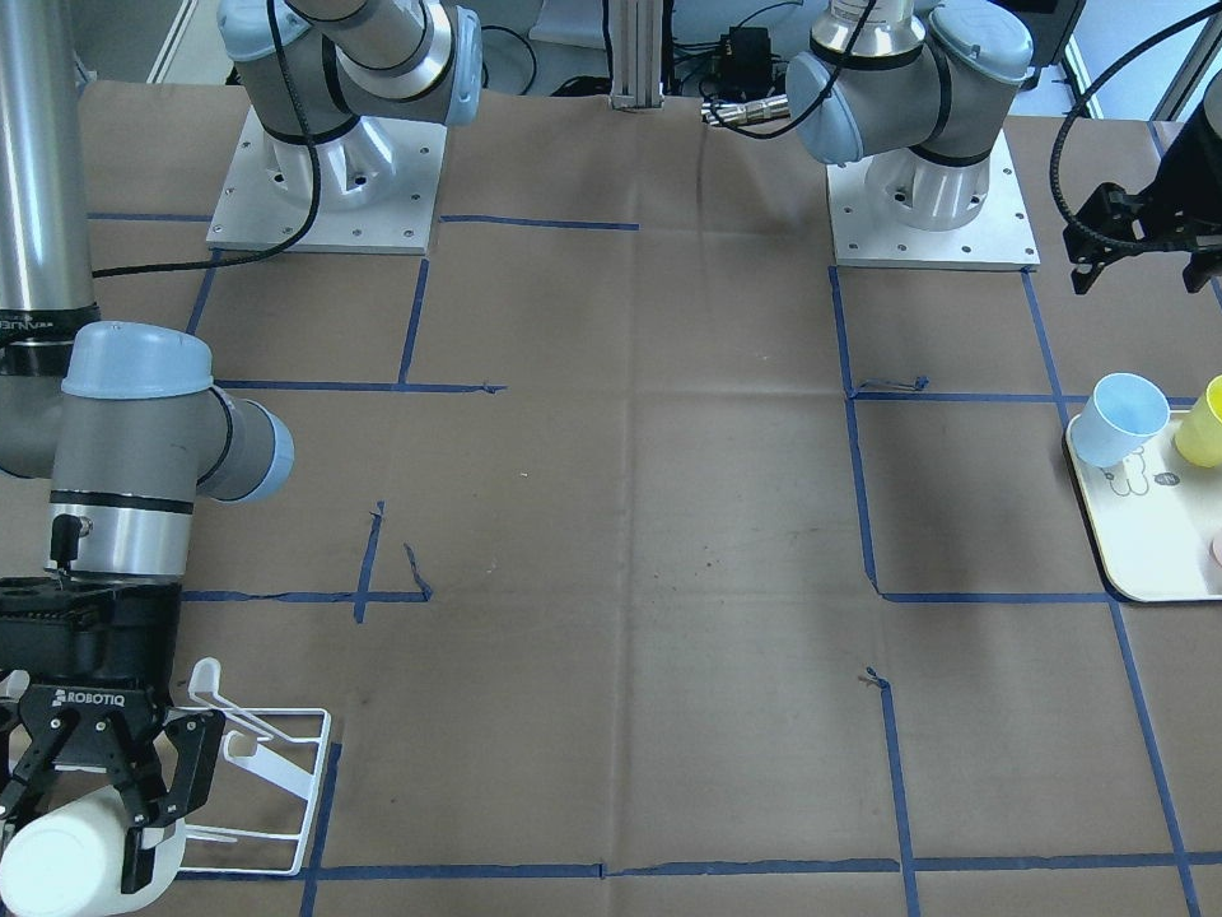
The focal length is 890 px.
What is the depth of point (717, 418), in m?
0.95
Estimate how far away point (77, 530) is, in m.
0.50
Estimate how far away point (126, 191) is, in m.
1.08
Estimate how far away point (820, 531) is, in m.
0.90
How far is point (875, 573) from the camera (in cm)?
87.5
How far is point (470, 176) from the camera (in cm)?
112.3
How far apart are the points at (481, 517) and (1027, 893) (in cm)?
60.0
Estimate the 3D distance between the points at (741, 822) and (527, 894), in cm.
18.5
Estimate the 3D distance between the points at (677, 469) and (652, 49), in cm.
56.0
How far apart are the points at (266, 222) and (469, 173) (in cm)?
24.7
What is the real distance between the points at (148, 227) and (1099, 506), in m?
1.13
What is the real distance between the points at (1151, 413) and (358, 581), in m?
0.81
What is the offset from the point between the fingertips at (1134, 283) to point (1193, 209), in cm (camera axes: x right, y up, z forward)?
-2.1, 2.4, -12.1
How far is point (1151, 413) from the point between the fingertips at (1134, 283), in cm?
25.2
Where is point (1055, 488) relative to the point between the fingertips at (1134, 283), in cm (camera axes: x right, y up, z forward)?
3.1, -17.0, 23.3
